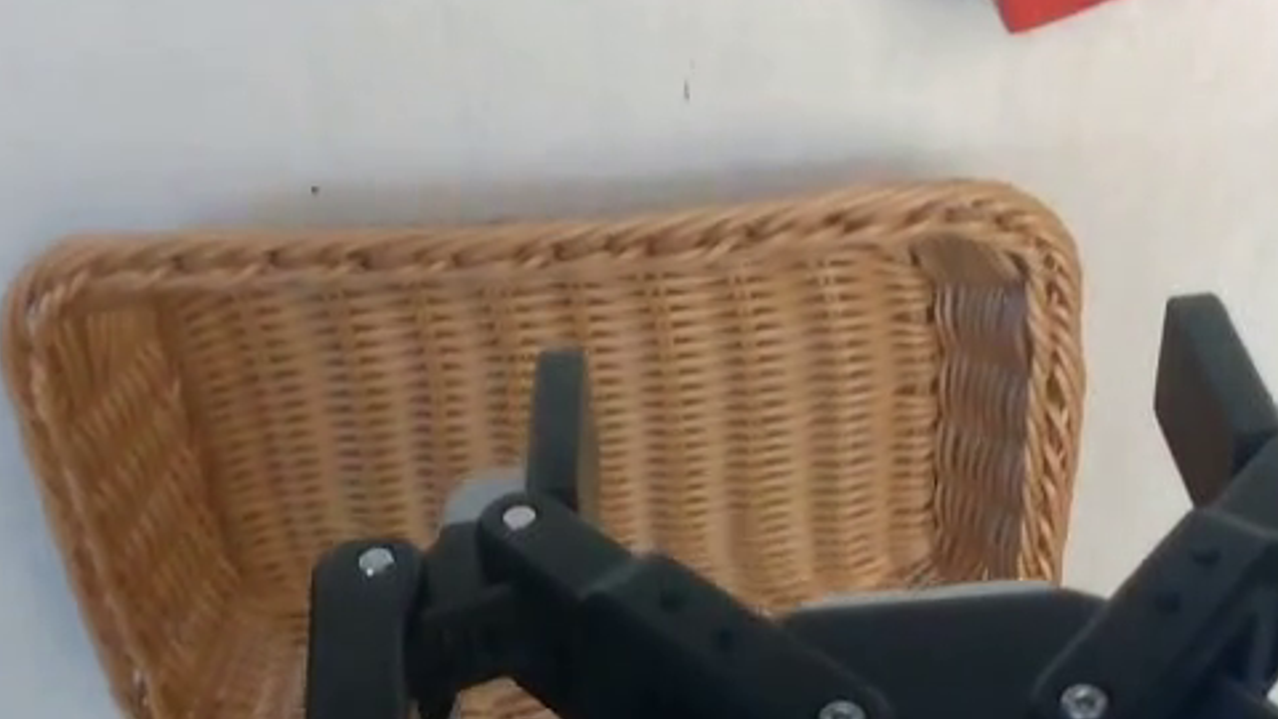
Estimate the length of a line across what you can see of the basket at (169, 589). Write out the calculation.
Physical span ≈ 30.2 cm
Edges: (49, 516), (1080, 447)
Apparent span = √((1080 - 49)² + (516 - 447)²) = 1033 px
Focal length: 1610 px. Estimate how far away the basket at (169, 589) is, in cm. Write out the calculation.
Distance = focal length · physical span / apparent span = 1610 · 30.2 / 1033 = 47.1 cm
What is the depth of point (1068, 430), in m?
0.477
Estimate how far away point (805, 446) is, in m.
0.529
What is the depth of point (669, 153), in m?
0.477
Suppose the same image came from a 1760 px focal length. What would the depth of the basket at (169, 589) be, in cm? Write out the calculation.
Distance = focal length · physical span / apparent span = 1760 · 30.2 / 1033 = 51.5 cm
